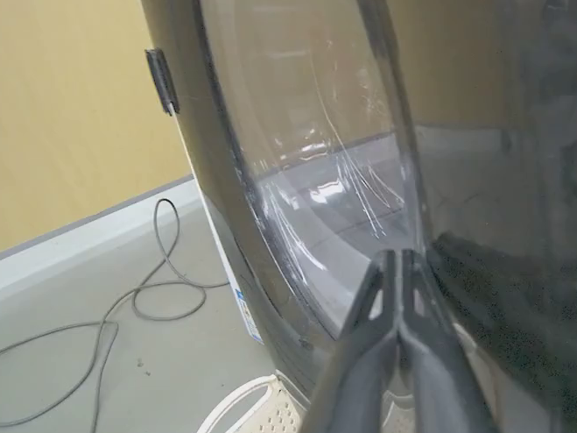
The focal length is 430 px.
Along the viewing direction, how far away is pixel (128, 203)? roughly 120.1 cm
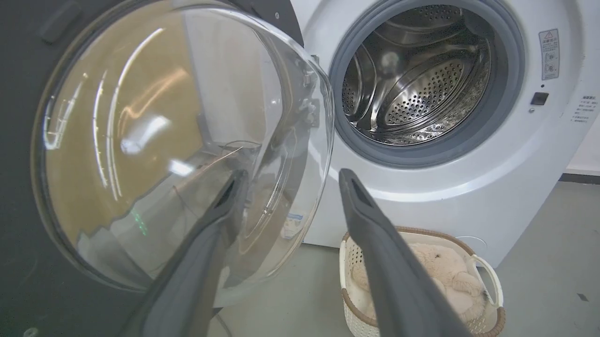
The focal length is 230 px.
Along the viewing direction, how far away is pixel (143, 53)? roughly 16.6 cm
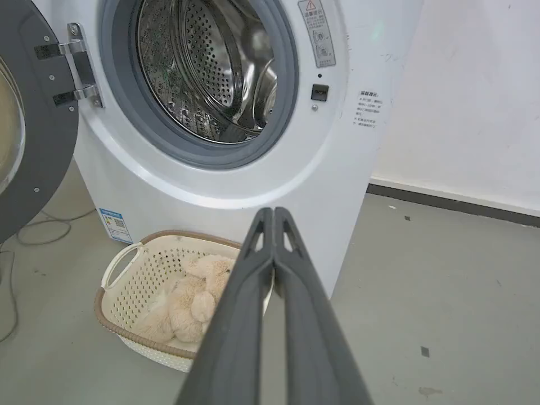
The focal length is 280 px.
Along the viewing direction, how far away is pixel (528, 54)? roughly 66.2 cm
